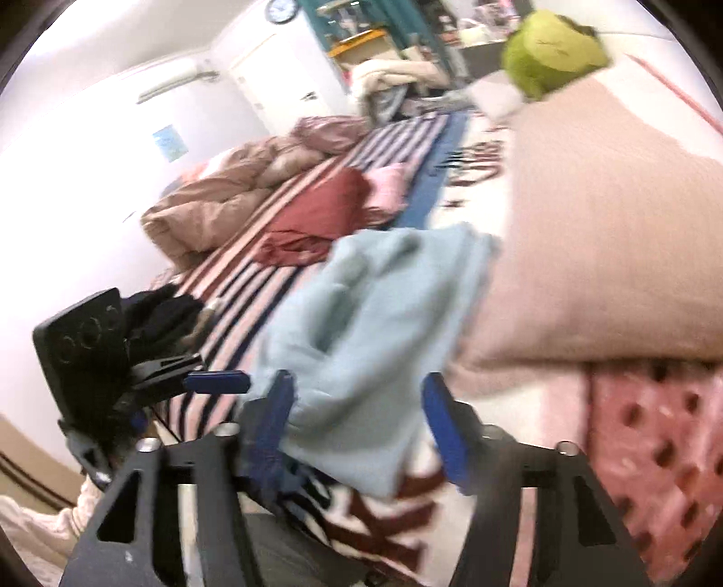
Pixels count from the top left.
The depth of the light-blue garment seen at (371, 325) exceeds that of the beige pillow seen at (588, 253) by 0.11 meters.
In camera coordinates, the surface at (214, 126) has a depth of 2.43 meters.
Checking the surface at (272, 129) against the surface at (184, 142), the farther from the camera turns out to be the surface at (272, 129).
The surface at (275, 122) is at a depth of 2.95 meters.
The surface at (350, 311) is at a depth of 0.26 meters.
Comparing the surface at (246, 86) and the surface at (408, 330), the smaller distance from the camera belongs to the surface at (408, 330).
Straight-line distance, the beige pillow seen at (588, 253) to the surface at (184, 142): 3.32 meters.
